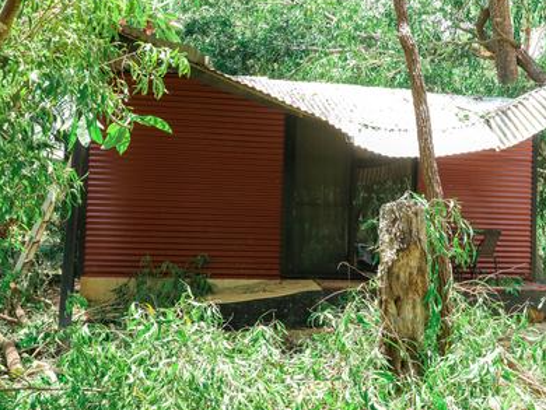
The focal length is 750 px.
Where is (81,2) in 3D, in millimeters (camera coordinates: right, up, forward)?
(-839, 897, 3436)

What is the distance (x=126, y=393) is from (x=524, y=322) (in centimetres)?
225

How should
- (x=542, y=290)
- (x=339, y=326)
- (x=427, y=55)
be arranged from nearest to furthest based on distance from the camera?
(x=339, y=326) < (x=542, y=290) < (x=427, y=55)

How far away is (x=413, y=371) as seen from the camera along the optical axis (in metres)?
4.06

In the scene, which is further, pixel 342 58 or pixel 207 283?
pixel 342 58

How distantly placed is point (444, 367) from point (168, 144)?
6641mm

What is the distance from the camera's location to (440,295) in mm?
4215

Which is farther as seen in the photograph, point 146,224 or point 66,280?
point 146,224

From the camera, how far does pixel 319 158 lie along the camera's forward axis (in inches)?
400

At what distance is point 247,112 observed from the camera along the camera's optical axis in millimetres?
9904

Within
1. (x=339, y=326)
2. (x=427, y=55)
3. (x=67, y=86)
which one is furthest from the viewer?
(x=427, y=55)

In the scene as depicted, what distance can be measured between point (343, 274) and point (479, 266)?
2058mm

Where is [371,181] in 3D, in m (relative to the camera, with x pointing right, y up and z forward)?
(1.35, 0.32, 10.21)

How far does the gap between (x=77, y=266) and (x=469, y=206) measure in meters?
5.50

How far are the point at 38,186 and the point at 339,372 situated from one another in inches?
71.3

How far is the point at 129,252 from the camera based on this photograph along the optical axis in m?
9.59

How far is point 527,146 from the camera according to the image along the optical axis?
11136 millimetres

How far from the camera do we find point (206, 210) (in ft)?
32.1

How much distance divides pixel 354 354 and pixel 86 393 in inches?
64.3

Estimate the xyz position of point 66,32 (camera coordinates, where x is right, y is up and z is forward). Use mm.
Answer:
(-935, 784, 3548)

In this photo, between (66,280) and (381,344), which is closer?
(381,344)

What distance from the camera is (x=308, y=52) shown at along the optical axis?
15373mm

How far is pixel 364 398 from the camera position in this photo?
3.54 m
